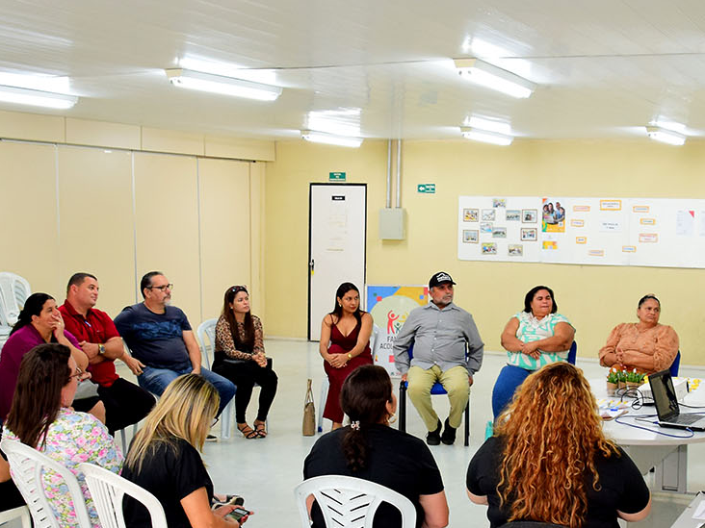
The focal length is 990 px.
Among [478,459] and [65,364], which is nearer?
[478,459]

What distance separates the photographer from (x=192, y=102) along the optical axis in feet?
31.1

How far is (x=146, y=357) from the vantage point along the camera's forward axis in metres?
7.44

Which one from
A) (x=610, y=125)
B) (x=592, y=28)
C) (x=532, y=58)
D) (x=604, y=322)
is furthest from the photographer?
(x=604, y=322)

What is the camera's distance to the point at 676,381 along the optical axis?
20.7 feet

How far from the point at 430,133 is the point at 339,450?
8.75 metres

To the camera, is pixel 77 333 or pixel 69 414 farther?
pixel 77 333

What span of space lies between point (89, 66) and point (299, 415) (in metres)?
3.47

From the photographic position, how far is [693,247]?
38.3ft

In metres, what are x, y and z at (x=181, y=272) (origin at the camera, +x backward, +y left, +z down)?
(-13.19, 2.18, 0.12)

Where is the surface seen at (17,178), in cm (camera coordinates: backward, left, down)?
(-1098, 348, -88)

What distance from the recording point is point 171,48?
20.8ft

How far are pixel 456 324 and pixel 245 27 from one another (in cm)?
324

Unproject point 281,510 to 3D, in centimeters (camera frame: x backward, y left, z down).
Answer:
(-604, 42, 150)

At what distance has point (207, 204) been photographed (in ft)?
44.6

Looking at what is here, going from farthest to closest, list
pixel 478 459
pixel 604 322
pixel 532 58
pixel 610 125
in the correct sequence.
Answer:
1. pixel 604 322
2. pixel 610 125
3. pixel 532 58
4. pixel 478 459

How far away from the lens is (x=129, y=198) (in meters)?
12.4

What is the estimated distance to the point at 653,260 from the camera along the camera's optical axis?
470 inches

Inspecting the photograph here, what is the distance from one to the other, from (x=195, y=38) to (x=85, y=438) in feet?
9.14

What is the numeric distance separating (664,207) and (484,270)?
249 cm

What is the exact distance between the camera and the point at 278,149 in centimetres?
1439

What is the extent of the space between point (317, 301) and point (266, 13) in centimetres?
919

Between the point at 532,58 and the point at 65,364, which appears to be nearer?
the point at 65,364
